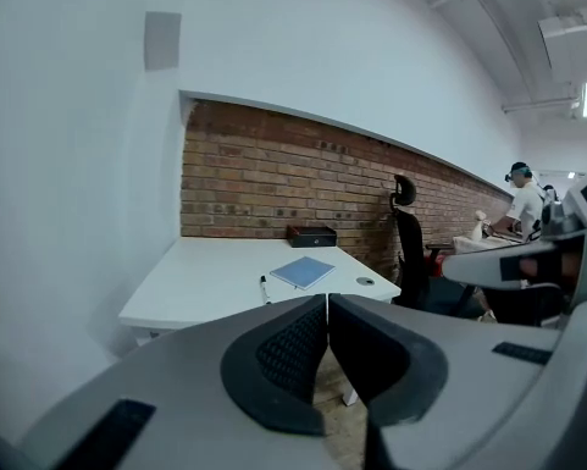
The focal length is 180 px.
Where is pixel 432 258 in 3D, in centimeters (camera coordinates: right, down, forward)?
(108.5, 22.3, 122.4)

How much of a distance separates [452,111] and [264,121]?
159.4 centimetres

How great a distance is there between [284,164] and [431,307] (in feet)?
3.882

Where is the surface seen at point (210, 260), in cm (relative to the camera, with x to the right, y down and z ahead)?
(-31.0, 10.0, 68.7)

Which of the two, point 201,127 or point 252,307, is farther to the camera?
point 201,127

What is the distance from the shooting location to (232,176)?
88.3 cm

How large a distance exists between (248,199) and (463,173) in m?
2.170

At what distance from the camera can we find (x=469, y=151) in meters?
1.184

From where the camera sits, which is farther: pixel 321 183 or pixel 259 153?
pixel 321 183

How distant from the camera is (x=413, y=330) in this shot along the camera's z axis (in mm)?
61

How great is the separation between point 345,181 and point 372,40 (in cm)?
94.7

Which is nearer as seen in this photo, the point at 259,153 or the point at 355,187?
the point at 259,153

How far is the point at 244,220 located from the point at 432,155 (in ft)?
4.597

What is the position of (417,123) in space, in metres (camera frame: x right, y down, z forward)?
(0.843, -0.748, 0.934)

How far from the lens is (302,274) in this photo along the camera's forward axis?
658mm

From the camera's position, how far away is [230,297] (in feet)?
1.636

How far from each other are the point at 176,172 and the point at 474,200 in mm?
2902

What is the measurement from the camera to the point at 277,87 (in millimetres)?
675

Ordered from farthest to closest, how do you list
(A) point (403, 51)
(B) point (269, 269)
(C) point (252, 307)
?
1. (A) point (403, 51)
2. (B) point (269, 269)
3. (C) point (252, 307)

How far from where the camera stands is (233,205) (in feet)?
3.026

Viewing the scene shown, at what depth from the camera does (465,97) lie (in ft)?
3.322

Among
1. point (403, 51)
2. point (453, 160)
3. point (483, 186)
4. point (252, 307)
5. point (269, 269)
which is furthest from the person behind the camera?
point (483, 186)

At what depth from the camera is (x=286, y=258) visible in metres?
0.786
